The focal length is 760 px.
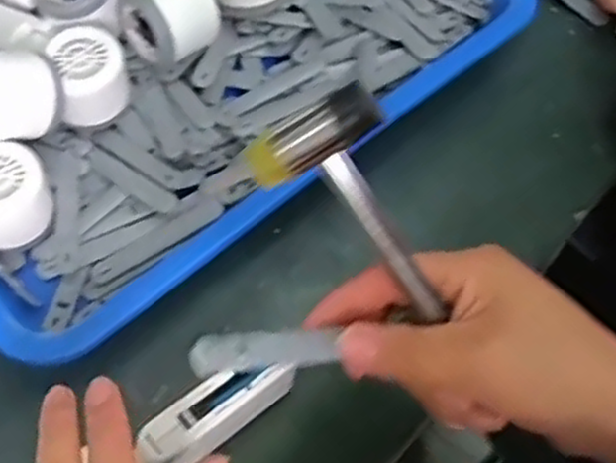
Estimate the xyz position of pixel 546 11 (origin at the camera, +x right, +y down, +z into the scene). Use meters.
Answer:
(0.186, -0.177, 0.646)

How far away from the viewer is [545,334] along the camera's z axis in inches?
13.82

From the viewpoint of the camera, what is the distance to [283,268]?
1.654 ft

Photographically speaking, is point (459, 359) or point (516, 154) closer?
point (459, 359)

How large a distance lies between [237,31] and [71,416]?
0.36 m

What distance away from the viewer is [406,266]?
0.35m

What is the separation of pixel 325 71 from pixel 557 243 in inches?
7.76

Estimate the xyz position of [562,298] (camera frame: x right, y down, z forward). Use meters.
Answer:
(0.108, 0.029, 0.361)

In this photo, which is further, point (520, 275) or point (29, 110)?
point (29, 110)

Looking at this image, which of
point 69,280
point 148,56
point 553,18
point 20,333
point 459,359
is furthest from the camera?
point 553,18

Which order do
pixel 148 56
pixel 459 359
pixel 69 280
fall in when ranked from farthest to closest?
pixel 148 56, pixel 69 280, pixel 459 359

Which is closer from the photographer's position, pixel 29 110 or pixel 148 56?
pixel 29 110

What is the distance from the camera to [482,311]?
35.1 cm

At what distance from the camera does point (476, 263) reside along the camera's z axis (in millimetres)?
361

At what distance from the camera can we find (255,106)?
54.9 centimetres

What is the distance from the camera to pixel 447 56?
1.877ft

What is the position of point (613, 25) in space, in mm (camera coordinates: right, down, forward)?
(231, -161, 635)

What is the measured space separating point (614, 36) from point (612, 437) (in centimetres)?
39.1

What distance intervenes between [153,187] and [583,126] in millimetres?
303

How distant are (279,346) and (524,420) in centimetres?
10.7

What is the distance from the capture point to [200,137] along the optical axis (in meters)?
0.51

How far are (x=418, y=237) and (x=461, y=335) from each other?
218 millimetres

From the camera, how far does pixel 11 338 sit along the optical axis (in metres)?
0.42
